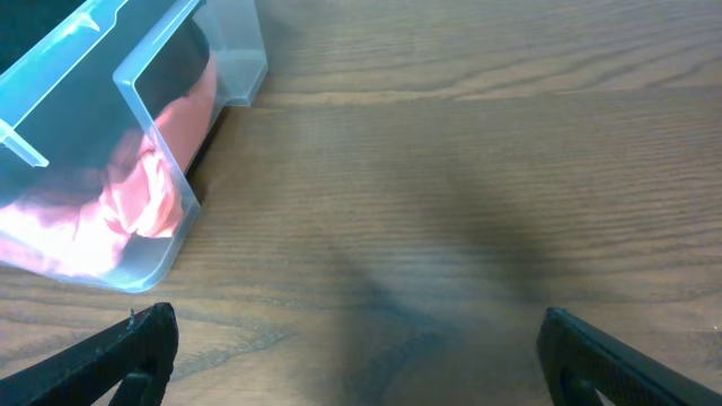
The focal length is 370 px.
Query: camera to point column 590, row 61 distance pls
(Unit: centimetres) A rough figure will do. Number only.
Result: 30
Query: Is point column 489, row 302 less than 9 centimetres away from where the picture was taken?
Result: No.
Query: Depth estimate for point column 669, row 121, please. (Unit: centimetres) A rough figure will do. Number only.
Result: 26
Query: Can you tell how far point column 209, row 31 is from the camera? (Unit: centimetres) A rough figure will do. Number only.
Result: 25
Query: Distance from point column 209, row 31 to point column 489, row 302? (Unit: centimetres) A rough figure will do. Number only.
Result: 25
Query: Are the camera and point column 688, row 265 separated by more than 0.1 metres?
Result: Yes.
